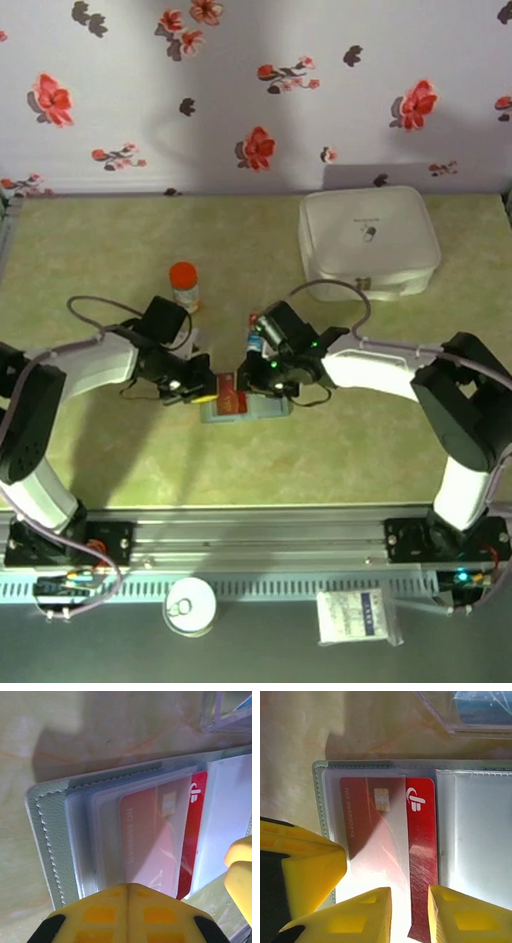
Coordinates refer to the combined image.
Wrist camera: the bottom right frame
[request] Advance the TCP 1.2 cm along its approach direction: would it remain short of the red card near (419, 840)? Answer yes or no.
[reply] Yes
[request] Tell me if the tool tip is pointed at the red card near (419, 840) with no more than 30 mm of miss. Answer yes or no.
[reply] Yes
